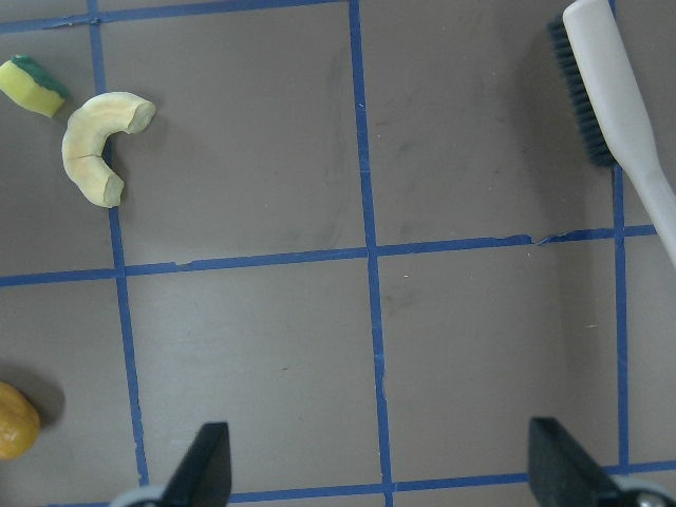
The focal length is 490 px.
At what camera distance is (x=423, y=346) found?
48.2cm

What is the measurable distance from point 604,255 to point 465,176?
6.13 inches

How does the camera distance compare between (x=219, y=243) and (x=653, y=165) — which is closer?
(x=653, y=165)

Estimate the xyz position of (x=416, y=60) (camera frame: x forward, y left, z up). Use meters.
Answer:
(0.458, -0.068, 0.178)

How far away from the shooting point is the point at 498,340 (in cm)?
48.0

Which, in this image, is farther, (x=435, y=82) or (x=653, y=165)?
(x=435, y=82)

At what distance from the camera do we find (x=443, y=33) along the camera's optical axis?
0.455m

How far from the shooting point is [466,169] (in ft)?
1.530

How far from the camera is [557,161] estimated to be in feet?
1.525

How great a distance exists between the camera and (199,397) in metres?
0.488

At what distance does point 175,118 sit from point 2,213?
0.196m

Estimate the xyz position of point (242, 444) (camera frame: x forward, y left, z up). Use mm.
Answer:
(492, 103, -195)

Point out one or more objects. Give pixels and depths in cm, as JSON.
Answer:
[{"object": "pale yellow crescent slice", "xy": [98, 148], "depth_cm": 44.8}, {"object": "white brush", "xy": [623, 117], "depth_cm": 40.9}]

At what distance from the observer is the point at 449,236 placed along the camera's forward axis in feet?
1.549

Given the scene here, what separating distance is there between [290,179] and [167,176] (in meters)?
0.119

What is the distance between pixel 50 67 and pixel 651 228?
59.7 centimetres

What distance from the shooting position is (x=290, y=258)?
475mm
